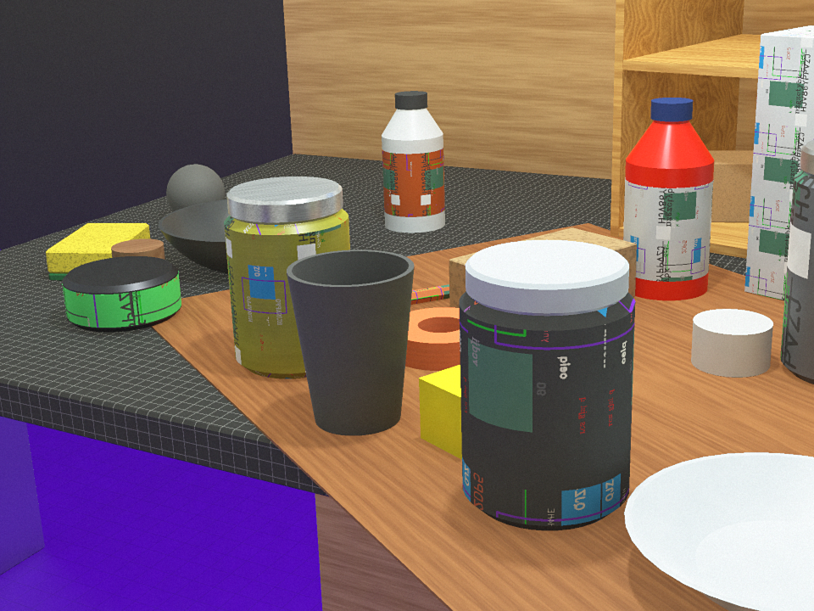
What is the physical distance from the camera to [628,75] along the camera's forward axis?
3.287 feet

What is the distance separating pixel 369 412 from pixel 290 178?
19.0 centimetres

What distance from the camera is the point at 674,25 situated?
1.047m

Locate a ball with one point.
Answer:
(193, 187)

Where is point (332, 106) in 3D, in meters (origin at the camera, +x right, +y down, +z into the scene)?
(-0.092, -0.245, 1.432)

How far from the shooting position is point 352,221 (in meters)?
1.132

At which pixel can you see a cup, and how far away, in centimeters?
[354,336], 63.3 centimeters

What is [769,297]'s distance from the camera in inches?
34.13

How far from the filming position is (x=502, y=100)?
131.9cm

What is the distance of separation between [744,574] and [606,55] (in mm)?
836

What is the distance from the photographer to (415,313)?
801 mm

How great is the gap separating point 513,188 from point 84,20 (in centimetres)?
269.5

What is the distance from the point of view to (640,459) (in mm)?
621

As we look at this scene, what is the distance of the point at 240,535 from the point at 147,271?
5.174 feet

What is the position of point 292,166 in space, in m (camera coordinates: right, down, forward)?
(-0.137, -0.166, 1.389)

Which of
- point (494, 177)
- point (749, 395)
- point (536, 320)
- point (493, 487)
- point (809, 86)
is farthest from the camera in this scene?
point (494, 177)

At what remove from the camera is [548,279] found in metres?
0.519

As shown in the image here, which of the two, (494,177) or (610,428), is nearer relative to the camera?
(610,428)

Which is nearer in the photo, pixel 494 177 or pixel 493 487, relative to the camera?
pixel 493 487
